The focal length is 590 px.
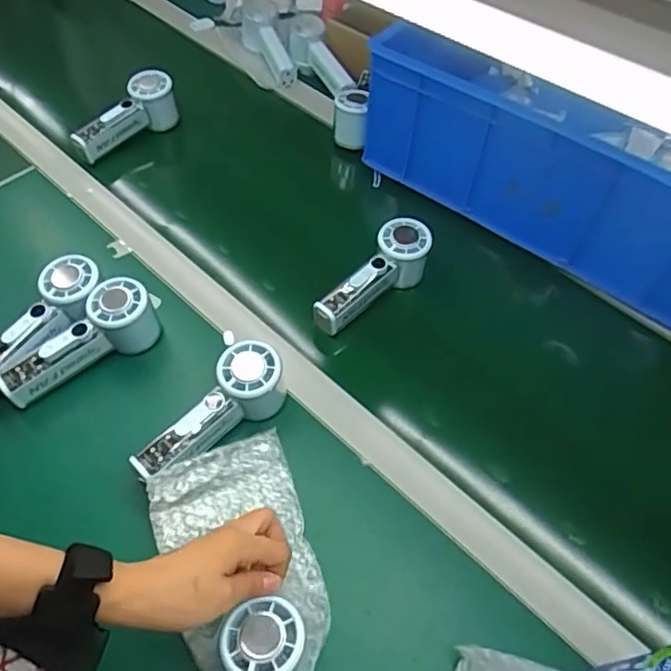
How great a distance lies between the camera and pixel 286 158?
3.106ft

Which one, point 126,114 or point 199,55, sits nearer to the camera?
point 126,114

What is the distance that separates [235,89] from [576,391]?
0.707 m

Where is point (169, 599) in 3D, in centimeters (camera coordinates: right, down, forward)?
(-10.3, 16.4, 36.8)

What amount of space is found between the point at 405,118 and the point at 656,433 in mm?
450

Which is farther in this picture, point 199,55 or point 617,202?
point 199,55

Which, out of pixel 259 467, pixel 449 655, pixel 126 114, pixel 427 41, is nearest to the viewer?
pixel 449 655

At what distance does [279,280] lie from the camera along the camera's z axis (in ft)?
3.319

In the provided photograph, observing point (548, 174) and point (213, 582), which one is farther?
point (548, 174)

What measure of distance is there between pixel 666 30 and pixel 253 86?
85.1cm

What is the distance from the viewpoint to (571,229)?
64.6 centimetres

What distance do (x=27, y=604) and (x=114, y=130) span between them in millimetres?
615

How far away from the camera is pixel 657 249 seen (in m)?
0.601

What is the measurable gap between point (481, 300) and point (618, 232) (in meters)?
0.155

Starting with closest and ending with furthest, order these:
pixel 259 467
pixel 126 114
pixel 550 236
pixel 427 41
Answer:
pixel 259 467
pixel 427 41
pixel 550 236
pixel 126 114

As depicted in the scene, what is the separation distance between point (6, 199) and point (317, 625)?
62.4 centimetres

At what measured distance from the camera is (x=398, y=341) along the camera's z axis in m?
0.670

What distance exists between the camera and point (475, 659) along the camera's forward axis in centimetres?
42.3

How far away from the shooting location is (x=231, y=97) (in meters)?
0.981

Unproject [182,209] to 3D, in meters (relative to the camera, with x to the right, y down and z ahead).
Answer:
(-0.288, -0.237, 1.118)

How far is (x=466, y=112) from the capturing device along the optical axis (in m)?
0.646

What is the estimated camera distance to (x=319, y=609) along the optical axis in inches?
17.84

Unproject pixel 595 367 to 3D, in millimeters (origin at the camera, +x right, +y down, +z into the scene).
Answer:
(282, 35, 643)
